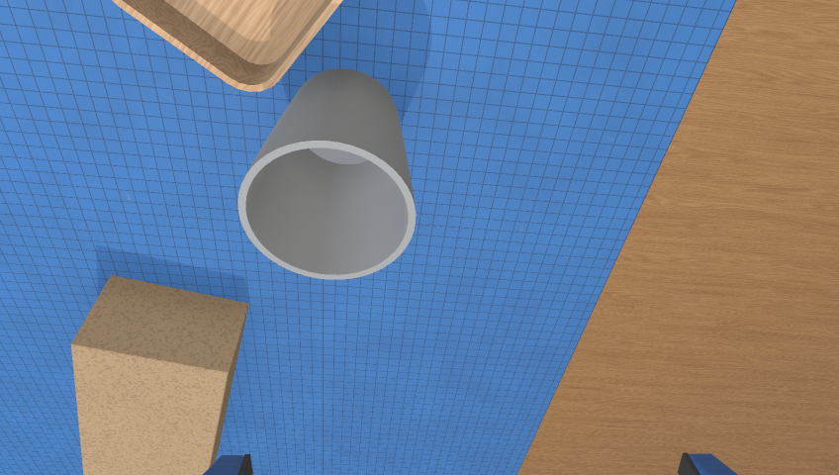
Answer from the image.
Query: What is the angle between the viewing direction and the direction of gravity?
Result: 41 degrees.
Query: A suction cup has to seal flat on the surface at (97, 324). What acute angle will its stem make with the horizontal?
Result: 0 degrees.
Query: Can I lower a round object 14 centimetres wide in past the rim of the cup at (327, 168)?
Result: No.
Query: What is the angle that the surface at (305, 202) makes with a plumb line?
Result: 6 degrees.
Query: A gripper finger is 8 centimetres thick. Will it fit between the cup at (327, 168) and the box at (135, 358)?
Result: Yes.
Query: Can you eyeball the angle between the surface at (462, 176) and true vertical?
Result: 90 degrees.
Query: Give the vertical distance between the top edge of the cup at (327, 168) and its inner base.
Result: 10 centimetres.
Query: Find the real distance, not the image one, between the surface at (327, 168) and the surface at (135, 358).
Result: 20 centimetres.
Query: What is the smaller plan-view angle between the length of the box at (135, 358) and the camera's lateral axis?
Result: 71 degrees.
